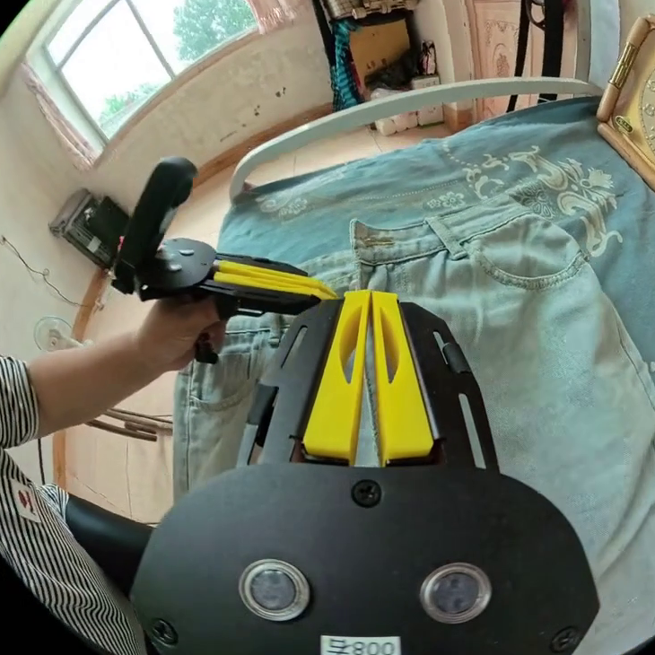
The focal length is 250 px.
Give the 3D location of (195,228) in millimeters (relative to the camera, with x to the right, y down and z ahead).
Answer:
(-1187, -824, 1975)

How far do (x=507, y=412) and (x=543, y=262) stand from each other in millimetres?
168

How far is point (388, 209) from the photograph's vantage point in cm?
33.9

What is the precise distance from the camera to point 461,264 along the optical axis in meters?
0.24

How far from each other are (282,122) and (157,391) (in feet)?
8.17

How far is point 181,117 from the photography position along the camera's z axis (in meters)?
1.75

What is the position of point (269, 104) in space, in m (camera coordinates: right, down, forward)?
(-0.637, -2.034, 1.777)

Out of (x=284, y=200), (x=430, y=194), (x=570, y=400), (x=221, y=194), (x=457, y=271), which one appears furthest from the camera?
(x=221, y=194)

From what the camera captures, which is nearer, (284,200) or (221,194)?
(284,200)

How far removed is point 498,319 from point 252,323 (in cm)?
29.3

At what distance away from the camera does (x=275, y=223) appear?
42.5 centimetres

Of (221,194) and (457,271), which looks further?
(221,194)

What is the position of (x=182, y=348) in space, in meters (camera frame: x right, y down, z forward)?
(-0.133, 0.021, 0.216)

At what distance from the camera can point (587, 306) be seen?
0.17 m

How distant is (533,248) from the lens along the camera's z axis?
0.21 m

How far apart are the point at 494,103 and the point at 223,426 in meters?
1.56

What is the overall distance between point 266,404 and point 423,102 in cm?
50.6

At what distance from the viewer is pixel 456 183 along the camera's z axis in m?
0.31

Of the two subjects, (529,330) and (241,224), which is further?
(241,224)

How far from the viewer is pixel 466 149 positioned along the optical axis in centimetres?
32.7

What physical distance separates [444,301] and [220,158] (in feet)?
9.77

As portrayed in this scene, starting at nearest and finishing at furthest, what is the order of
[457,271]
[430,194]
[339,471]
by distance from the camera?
[339,471] < [457,271] < [430,194]

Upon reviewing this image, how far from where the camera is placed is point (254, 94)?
166.5 cm
